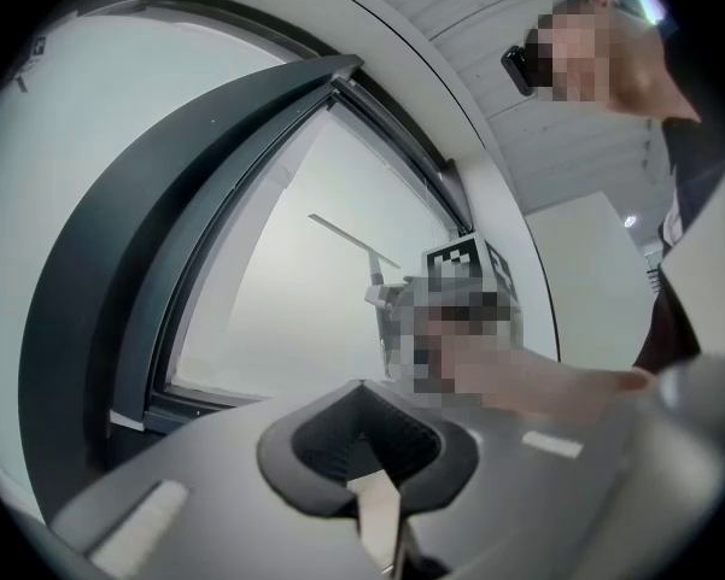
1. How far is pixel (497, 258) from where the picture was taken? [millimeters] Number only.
150
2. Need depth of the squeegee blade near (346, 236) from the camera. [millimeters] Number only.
374
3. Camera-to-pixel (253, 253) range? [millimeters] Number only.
240
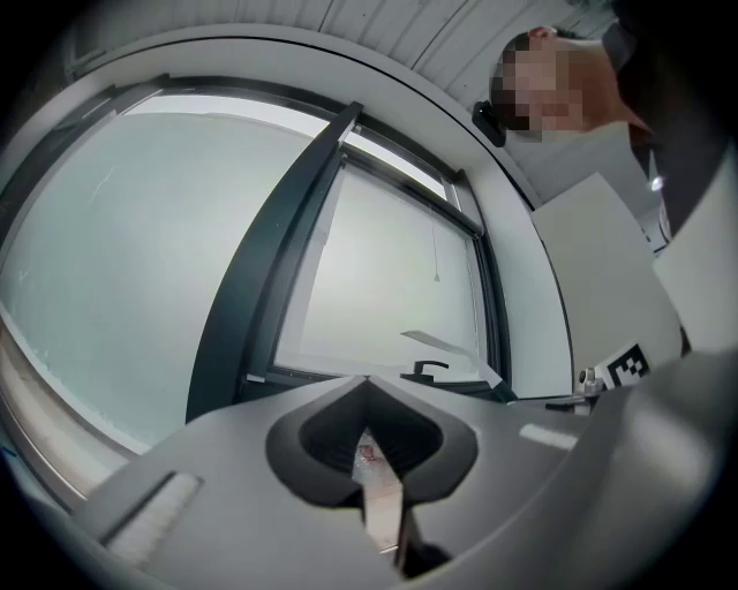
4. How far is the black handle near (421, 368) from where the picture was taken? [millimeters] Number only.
472
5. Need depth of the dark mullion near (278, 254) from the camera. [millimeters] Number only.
321
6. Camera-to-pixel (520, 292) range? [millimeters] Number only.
616
